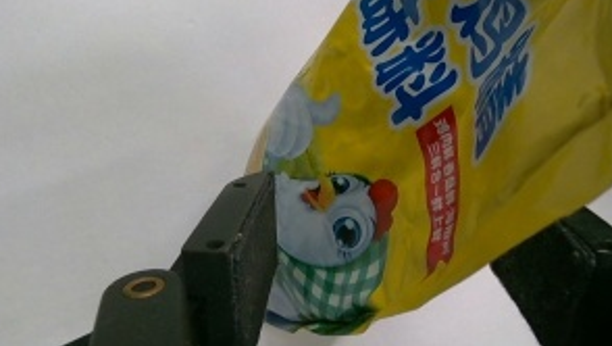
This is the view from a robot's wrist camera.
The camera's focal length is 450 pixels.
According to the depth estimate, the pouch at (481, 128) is 3.6 inches from the camera.
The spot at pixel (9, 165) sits 7.3 inches from the camera.
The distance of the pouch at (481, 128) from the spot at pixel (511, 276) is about 1.2 inches.
